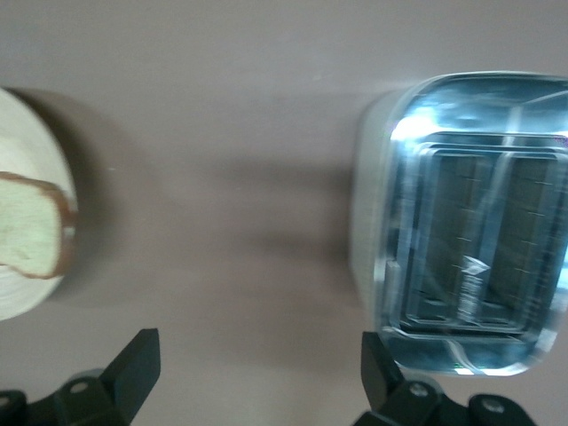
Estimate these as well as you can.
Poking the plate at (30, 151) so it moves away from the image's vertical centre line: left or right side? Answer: right
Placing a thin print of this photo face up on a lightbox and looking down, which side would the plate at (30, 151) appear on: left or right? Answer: left
